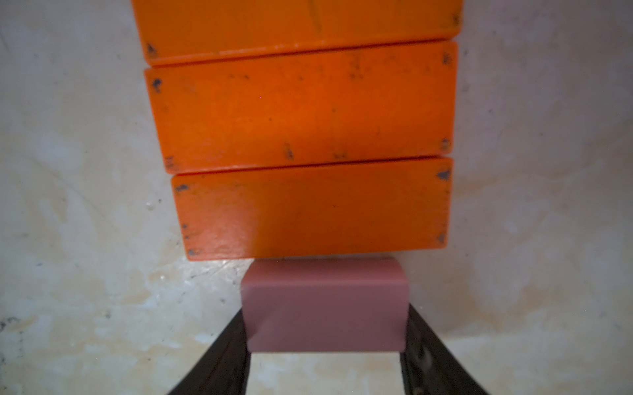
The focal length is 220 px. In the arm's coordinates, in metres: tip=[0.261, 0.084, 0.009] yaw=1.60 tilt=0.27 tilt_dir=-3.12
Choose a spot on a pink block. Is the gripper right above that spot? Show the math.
Pink block: pixel (315, 305)
Spot straight below the gripper: (318, 321)
Gap right in the image ≈ -0.002 m
Gap up in the image ≈ 0.016 m
Image right, in the arm's axes = (cos(yaw), sin(yaw)) = (cos(1.60), sin(1.60)) = (-0.029, 1.000)
Image up, in the arm's axes = (-sin(yaw), cos(yaw)) = (-1.000, -0.029)
Move = gap right × image right + gap up × image up = -0.002 × (-0.029, 1.000) + 0.016 × (-1.000, -0.029) = (-0.016, -0.002) m
Goal = tip + move = (0.261, 0.084) + (-0.016, -0.002) = (0.245, 0.082) m
Distance to move = √((-0.016)² + (-0.002)²) = 0.016 m
Lined up (within 0.02 m)? 0.016 < 0.02, so yes
